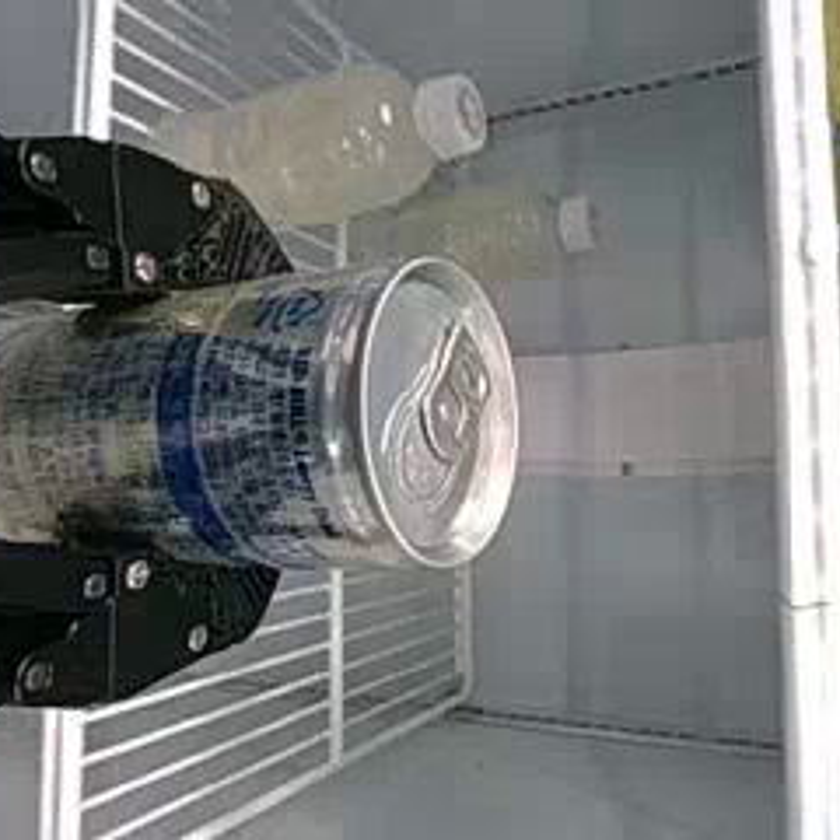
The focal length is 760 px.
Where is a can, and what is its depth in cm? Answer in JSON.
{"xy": [271, 421], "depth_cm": 11.5}
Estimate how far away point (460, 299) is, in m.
0.14
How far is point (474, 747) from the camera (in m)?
0.51
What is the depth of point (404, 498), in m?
0.12
